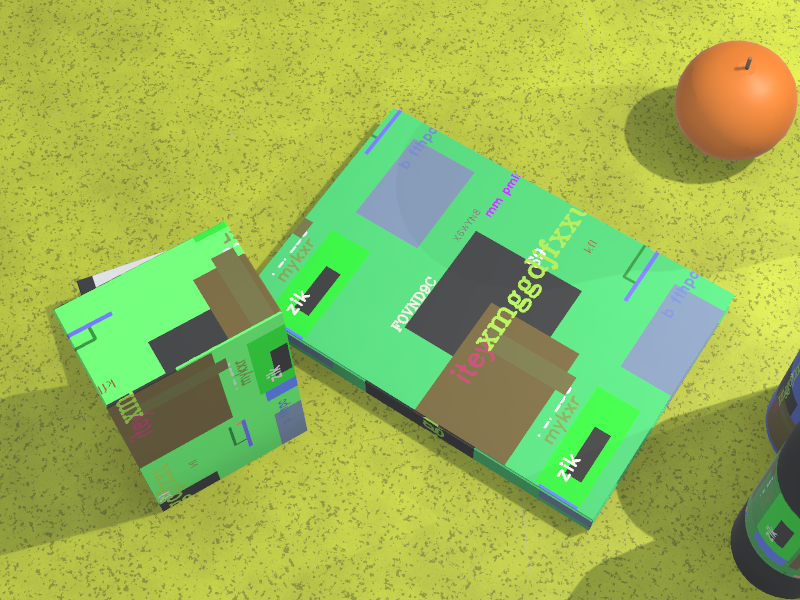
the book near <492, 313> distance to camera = 32 in
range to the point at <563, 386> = 31 in
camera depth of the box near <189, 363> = 26 in
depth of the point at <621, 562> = 30 in
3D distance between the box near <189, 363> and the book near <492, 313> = 9 in
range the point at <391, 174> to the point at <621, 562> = 11 in
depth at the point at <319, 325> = 32 in
